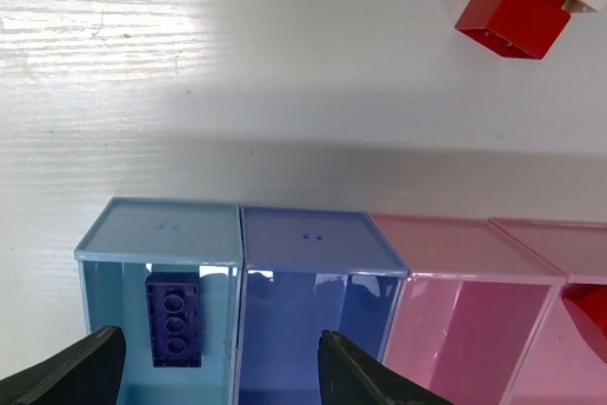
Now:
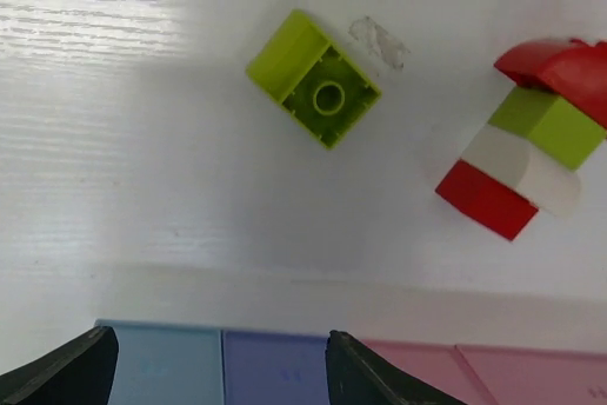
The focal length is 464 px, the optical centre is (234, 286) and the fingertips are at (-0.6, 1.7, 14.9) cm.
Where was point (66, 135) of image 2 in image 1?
out of view
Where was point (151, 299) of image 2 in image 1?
[168, 171]
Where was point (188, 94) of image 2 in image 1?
out of view
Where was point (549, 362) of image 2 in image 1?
[598, 233]
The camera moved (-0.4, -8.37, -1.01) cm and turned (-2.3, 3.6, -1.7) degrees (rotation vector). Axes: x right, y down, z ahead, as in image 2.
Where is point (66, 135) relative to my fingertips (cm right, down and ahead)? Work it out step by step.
Match in image 1: out of view, so can't triangulate
Depth ≈ 21.4 cm
Right of the camera = (x - centre x) * depth / focal length = (66 - 234) * 21.4 / 464 = -7.7 cm
Down from the camera = (y - centre y) * depth / focal length = (135 - 286) * 21.4 / 464 = -7.0 cm
From the fingertips = (right, down, depth) - fingertips = (-7.7, -7.0, 21.4) - (-0.6, 1.7, 14.9) = (-7.1, -8.7, 6.5) cm
Would closing now pinch that exact spot? no
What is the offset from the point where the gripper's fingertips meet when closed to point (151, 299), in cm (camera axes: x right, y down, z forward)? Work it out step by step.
Match in image 1: (168, 171)
Lens distortion: small
Corrected for the turn = (168, 171) rotated by (2.3, -3.6, 1.7) degrees = (141, 147)
Shift in y = 147 - 299 = -152 px
Pixels from centre = 147 - 286 = -139 px
Depth = (focal length * move down - pixels from centre * move ahead) / shift = (464 * (-8.37) - (-139) * (-1.01)) / (-152) = (-3883.68 - 140.39) / (-152) = -4024.07 / (-152) = 26.5 cm
Right of the camera = (x - centre x) * depth / focal length = (151 - 234) * 26.5 / 464 = -4.7 cm
Down from the camera = (y - centre y) * depth / focal length = (299 - 286) * 26.5 / 464 = 0.7 cm
From the fingertips = (right, down, depth) - fingertips = (-4.7, 0.7, 26.5) - (-0.6, 1.7, 14.9) = (-4.1, -1.0, 11.6) cm
Would closing now pinch that exact spot? no
